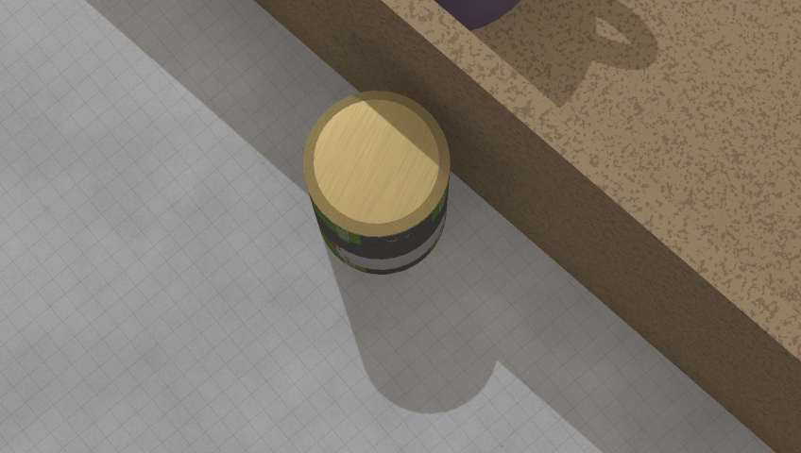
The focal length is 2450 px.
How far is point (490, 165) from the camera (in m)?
0.920
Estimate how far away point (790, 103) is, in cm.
101.2
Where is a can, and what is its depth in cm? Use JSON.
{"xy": [378, 180], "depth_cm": 87.7}
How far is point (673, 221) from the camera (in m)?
0.787
